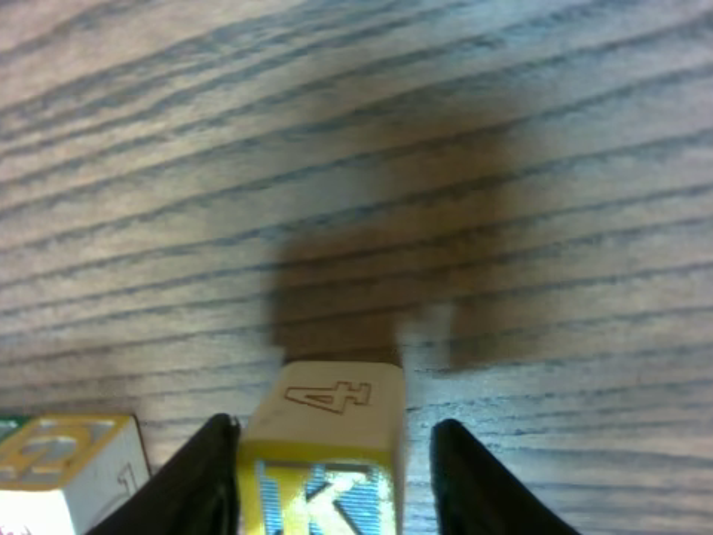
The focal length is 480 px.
Query: Find the depth of the spot at (401, 204). Answer in a sentence.
Result: I'd say 4.0 inches.
Query: Camera-to-spot at (490, 110) range? Tell me briefly.
Result: Depth: 3.7 inches.
Query: What's the z-distance of the spot at (441, 275) from the camera? Tell me briefly.
Result: Roughly 4.1 inches.
